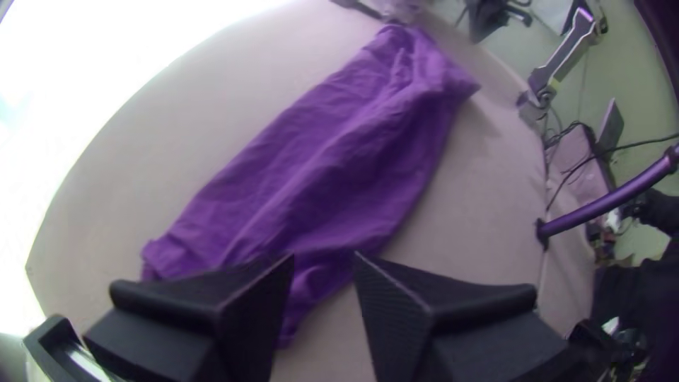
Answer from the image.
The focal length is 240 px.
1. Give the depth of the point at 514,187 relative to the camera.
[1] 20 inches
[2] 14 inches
2
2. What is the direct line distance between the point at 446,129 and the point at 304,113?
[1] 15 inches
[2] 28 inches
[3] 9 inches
3
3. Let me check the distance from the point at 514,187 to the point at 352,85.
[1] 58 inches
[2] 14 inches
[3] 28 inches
2
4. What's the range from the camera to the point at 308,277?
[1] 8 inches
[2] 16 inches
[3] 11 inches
1
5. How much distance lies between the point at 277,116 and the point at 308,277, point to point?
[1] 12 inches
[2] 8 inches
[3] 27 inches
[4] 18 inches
2
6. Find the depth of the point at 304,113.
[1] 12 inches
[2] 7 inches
1
